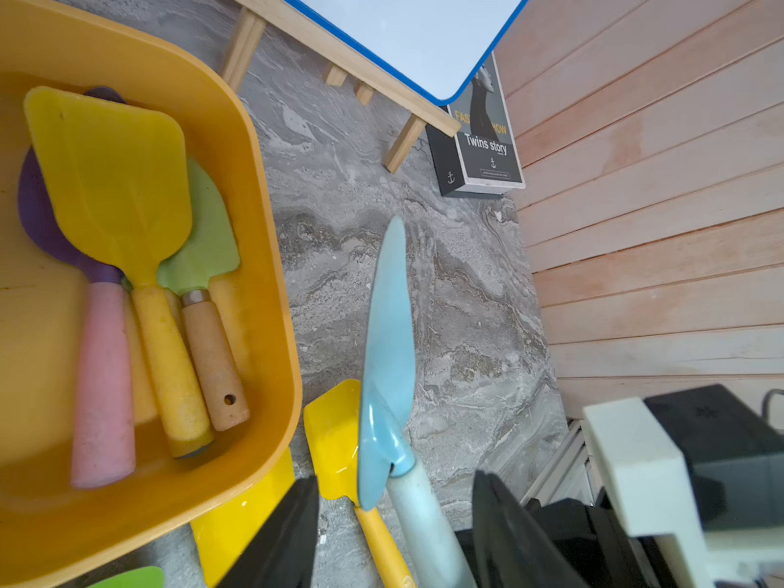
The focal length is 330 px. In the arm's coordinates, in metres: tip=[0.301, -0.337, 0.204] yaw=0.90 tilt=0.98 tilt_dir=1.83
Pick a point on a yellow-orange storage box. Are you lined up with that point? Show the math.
Yellow-orange storage box: at (270, 285)
Going straight down, the gripper lands at: (227, 436)
Gap right in the picture ≈ 0.007 m
Gap up in the picture ≈ 0.088 m
Picture right, in the arm's axes = (cos(yaw), sin(yaw)) = (cos(0.90), sin(0.90)) = (0.622, 0.783)
Picture up, in the arm's axes = (-sin(yaw), cos(yaw)) = (-0.783, 0.622)
Move = gap right × picture right + gap up × picture up = 0.007 × (0.622, 0.783) + 0.088 × (-0.783, 0.622) = (-0.065, 0.060) m
New position = tip + move = (0.301, -0.337) + (-0.065, 0.060) = (0.236, -0.277) m
Distance to move = √((-0.065)² + 0.060²) = 0.088 m
Lined up (within 0.02 m)? 0.088 ≥ 0.02, so no
